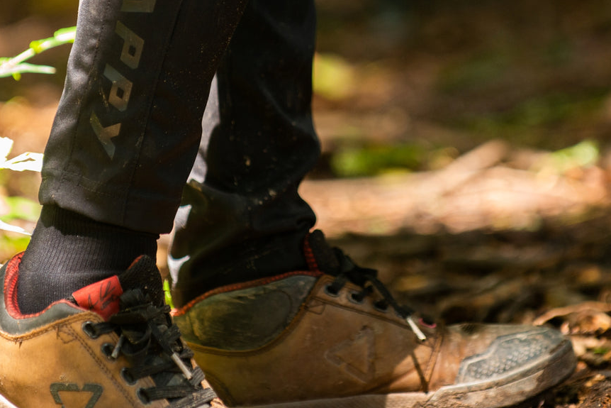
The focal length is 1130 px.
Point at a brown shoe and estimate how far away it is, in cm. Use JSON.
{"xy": [357, 351], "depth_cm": 81.1}
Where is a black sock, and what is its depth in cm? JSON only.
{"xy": [74, 257], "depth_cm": 71.0}
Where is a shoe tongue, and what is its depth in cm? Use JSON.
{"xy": [118, 286], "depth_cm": 71.1}
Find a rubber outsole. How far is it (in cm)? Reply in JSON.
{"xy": [410, 400], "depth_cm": 81.1}
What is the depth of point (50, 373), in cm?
69.8
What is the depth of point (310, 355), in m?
0.81
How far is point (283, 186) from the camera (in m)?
0.83
